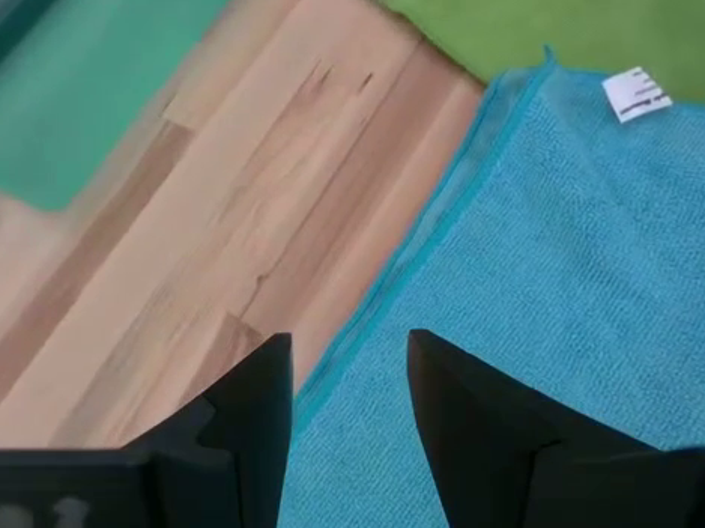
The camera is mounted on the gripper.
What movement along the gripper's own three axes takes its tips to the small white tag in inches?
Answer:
Right 5.6 inches, up 2.1 inches, forward 5.4 inches.
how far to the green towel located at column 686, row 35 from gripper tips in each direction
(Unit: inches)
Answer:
Right 6.9 inches, up 3.2 inches, forward 6.4 inches.
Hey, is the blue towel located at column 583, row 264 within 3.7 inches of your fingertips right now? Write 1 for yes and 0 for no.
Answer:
0
